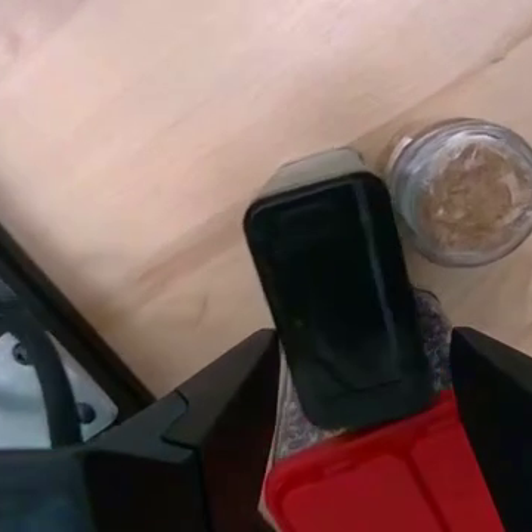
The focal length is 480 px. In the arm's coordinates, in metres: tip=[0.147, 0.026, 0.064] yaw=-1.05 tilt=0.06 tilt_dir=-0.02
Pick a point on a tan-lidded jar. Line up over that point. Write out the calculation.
Tan-lidded jar: at (463, 169)
Where the gripper would land: (358, 354)
Error right in the image ≈ 0.028 m
Error up in the image ≈ 0.041 m
Image right, in the arm's axes = (cos(yaw), sin(yaw)) = (cos(-1.05), sin(-1.05)) = (0.498, -0.867)
Image up, in the arm's axes = (-sin(yaw), cos(yaw)) = (0.867, 0.498)
Move = error right × image right + error up × image up = 0.028 × (0.498, -0.867) + 0.041 × (0.867, 0.498) = (0.049, -0.004) m
New position = tip + move = (0.147, 0.026) + (0.049, -0.004) = (0.196, 0.022) m
Distance to move = √(0.049² + (-0.004)²) = 0.049 m
Lined up already (within 0.02 m)? 0.049 ≥ 0.02, so no
